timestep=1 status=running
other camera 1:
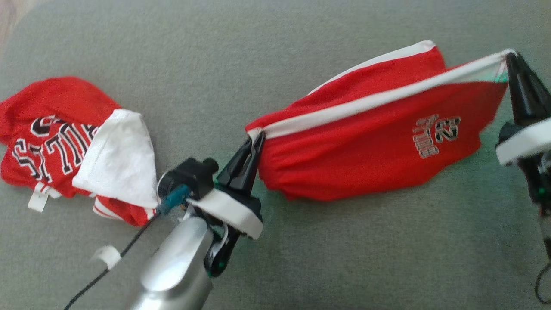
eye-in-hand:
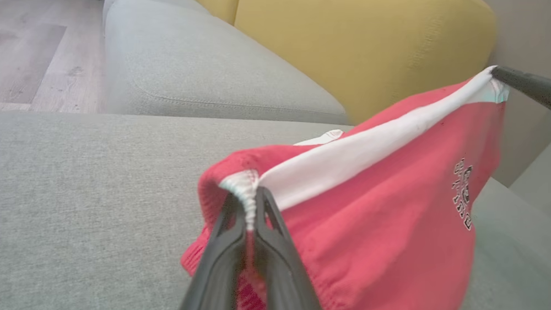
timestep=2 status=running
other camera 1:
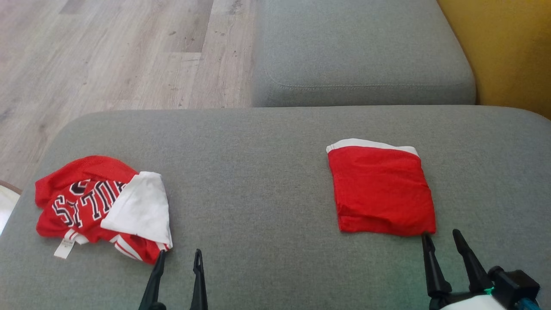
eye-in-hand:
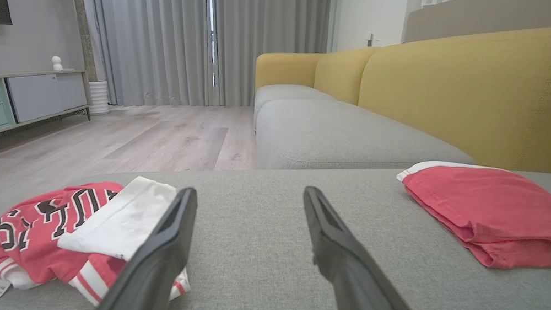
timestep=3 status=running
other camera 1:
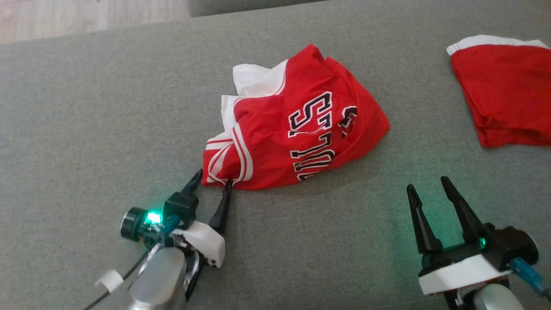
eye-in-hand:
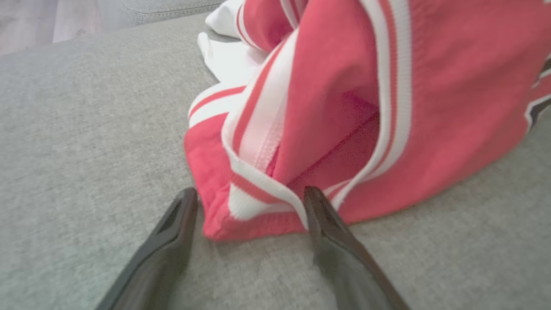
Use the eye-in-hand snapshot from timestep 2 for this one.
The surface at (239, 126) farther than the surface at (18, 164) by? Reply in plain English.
Approximately 114 cm.

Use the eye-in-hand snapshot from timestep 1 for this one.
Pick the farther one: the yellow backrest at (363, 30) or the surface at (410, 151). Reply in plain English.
The yellow backrest at (363, 30), by depth.

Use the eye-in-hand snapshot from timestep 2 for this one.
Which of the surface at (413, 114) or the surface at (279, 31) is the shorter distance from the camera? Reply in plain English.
The surface at (413, 114) is nearer the lens.

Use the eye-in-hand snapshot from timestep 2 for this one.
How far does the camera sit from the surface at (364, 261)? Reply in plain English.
The depth is 7 cm.

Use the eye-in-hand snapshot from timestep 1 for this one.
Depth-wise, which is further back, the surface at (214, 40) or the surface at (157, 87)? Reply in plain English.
It would be the surface at (214, 40).

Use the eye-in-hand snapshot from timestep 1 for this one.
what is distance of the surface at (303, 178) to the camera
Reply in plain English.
About 13 cm from the camera.

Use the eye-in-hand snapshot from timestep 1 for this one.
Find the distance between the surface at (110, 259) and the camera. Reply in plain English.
I'd estimate 14 cm.

